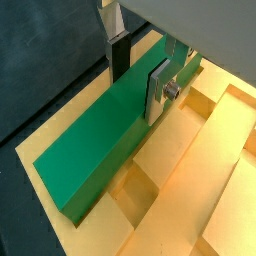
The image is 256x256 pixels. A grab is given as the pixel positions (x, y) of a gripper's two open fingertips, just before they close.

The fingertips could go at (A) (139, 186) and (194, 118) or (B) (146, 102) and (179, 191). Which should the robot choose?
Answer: A

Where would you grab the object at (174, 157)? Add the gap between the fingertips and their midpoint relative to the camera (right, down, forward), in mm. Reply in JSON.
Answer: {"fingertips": [[146, 127], [191, 170]], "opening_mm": 57, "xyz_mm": [44, 14, 162]}

